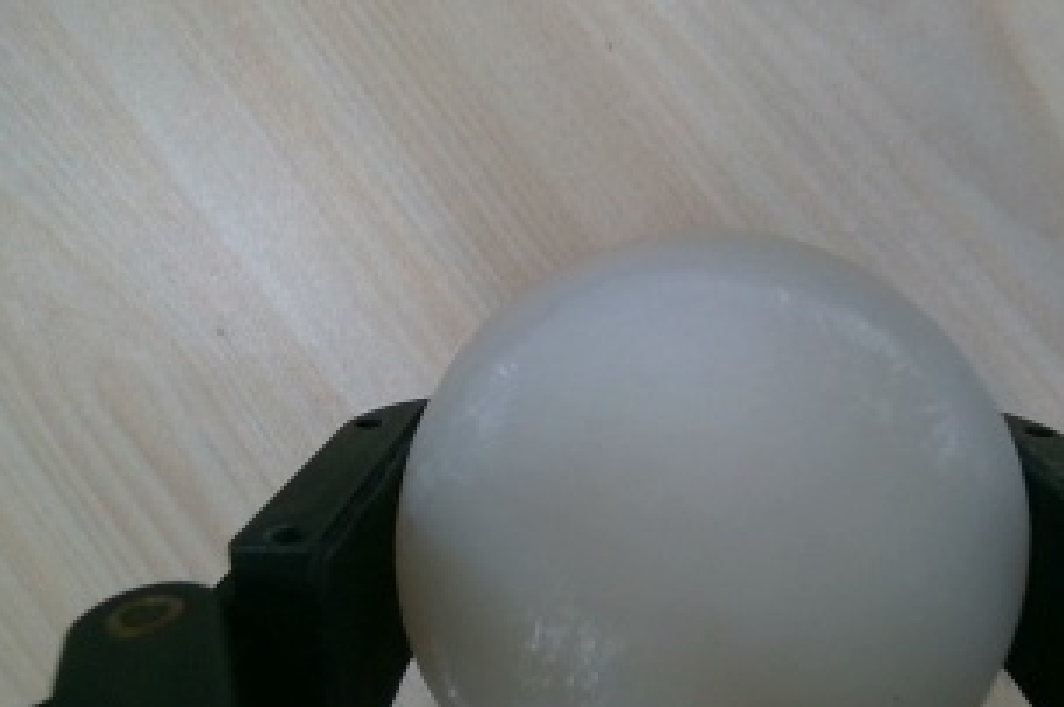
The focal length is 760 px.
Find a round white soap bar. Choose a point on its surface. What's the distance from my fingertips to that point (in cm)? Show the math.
Where the fingertips would meet: at (674, 435), depth ~ 11.2 cm
Round white soap bar: at (712, 568), depth ~ 7.2 cm
Forward = object depth - fingertip depth = 7.2 - 11.2 = -4.0 cm
Right of the fingertips ~ 0.0 cm
Down from the fingertips ~ 1.0 cm
Total distance = sqrt(forward**2 + right**2 + down**2) = sqrt((-4.0)**2 + 0.0**2 + 1.0**2) = 4.1 cm
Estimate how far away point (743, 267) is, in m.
0.075
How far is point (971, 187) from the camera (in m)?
0.142
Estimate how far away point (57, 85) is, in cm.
14.6
